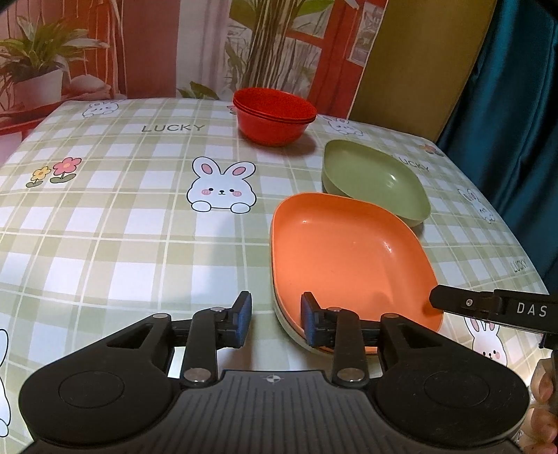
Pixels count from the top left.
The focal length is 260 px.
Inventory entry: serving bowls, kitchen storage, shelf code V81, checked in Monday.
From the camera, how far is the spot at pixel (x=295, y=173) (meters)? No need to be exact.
Approximately 0.31 m.
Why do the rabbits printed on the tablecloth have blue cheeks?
Their cheeks are pink, not blue.
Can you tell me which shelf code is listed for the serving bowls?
The shelf code listed for the serving bowls is V81.
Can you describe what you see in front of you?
I see a table with a checked cloth printed with rabbits and flowers, and my black gripper reaching in from the bottom. An orange bowl with a pale outside is by my fingers, with a green bowl and a red bowl farther back. Behind the table are plants, a red and white backdrop and a blue curtain.
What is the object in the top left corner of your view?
It is a leafy green plant in a white pot.
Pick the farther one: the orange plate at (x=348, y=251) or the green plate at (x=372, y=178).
The green plate.
